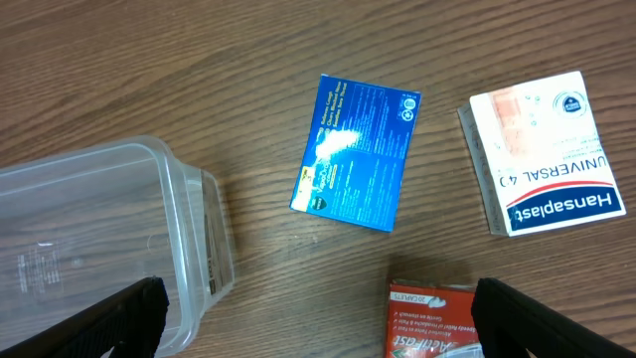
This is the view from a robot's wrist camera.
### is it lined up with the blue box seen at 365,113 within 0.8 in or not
Nope.

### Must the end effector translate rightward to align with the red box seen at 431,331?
Yep.

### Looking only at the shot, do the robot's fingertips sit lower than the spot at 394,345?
Nope.

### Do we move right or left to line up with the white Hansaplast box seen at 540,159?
right

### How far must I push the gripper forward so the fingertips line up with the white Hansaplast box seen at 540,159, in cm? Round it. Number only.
14

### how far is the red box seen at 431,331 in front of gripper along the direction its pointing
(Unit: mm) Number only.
92

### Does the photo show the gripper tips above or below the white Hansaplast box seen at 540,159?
Below.

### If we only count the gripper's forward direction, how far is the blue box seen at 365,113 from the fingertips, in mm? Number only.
182

